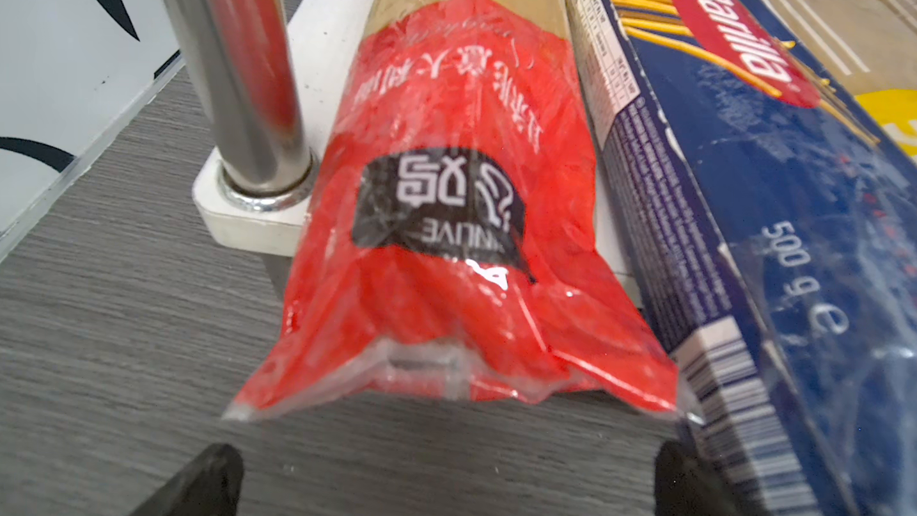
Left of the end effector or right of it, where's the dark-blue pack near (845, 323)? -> Right
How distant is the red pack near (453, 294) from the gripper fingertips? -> 44 millimetres
